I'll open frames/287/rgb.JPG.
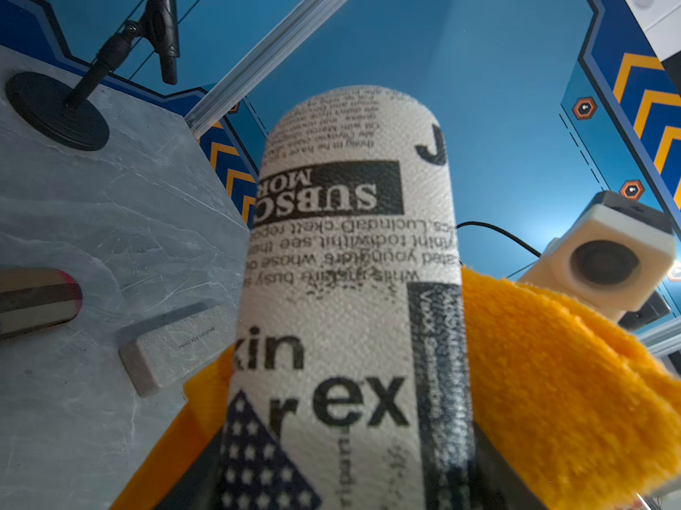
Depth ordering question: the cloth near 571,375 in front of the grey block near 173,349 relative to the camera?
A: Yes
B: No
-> A
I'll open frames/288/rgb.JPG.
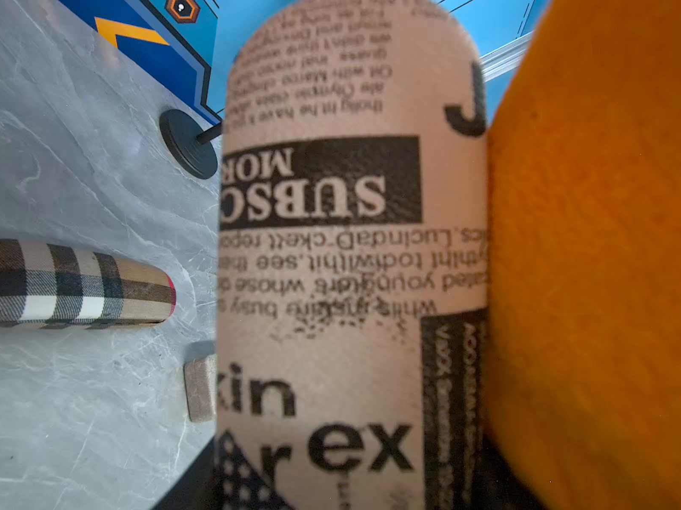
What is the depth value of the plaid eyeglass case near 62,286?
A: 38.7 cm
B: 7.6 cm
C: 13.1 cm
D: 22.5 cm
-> D
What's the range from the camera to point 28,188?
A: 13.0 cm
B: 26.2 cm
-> B
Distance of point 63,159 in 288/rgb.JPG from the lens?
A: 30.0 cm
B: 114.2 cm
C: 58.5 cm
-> A
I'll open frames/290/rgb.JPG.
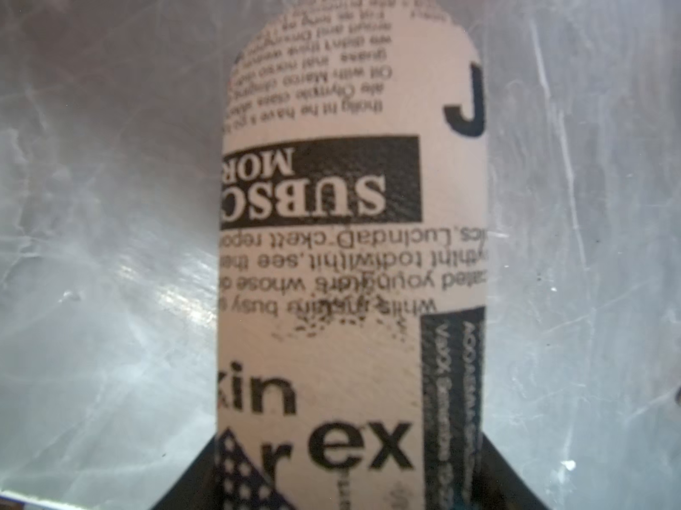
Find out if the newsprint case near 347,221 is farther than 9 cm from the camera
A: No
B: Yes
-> A
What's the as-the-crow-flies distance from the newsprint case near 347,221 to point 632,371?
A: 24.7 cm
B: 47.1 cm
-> A
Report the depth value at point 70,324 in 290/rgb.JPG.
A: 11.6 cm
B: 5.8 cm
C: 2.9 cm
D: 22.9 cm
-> A
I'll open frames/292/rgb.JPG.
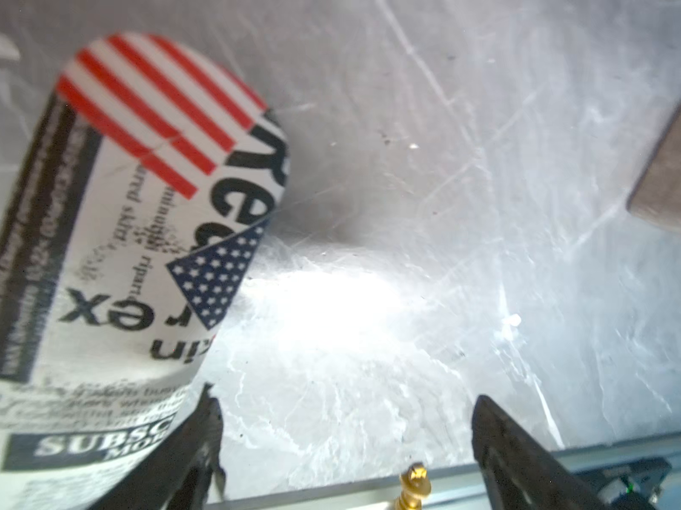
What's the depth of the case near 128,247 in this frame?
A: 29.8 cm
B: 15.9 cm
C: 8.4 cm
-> C
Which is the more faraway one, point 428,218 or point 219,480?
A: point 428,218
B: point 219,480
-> B
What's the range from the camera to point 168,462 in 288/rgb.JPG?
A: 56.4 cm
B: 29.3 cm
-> B
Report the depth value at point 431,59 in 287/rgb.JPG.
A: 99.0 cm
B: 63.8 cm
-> B
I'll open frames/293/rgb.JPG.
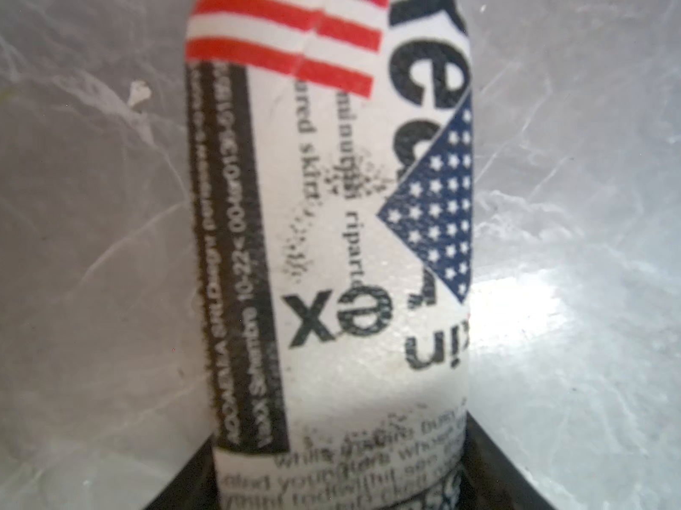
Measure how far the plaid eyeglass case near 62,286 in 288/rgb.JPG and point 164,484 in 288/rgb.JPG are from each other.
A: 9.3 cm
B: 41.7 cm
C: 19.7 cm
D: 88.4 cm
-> C
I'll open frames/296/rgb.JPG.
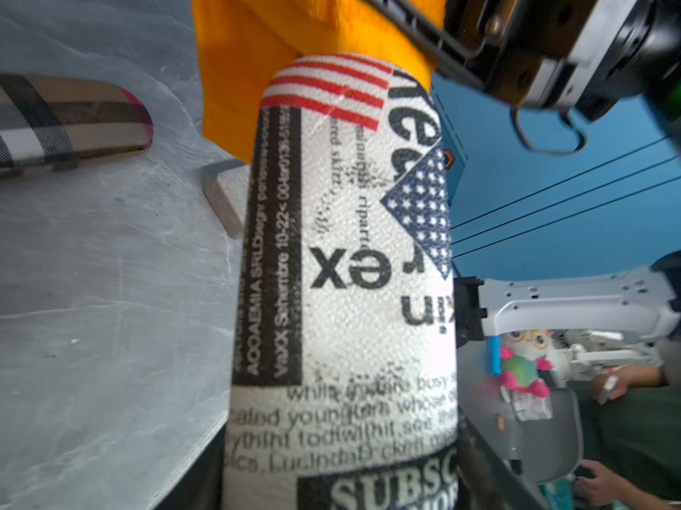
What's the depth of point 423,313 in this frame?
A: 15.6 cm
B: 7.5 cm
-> B
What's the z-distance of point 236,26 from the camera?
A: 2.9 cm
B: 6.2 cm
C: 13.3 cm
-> C
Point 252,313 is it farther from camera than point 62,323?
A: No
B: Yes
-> A
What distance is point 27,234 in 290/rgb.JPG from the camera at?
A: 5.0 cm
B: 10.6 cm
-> B
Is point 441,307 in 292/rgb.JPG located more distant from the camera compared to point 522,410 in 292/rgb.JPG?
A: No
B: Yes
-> A
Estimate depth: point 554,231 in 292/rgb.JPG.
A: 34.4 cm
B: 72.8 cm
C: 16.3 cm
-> C
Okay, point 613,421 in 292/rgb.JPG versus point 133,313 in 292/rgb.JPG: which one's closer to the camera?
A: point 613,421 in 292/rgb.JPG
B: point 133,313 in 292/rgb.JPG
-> B
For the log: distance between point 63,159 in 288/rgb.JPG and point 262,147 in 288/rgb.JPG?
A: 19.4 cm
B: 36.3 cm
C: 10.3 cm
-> B
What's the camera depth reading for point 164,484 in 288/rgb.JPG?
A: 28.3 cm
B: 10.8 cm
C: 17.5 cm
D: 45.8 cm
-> A
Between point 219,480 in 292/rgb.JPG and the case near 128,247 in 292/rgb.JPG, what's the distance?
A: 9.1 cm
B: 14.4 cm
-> B
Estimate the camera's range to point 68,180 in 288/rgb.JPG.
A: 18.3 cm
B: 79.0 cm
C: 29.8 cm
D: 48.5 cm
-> C
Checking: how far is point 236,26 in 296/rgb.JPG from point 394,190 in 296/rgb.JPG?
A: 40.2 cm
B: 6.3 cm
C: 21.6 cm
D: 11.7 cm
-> D
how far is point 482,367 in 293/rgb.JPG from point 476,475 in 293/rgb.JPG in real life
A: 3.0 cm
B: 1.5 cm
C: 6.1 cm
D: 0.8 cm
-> A
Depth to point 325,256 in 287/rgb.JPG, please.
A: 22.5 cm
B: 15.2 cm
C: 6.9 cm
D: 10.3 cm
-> C
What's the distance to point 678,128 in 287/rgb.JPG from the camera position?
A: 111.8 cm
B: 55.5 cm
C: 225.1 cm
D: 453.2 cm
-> B
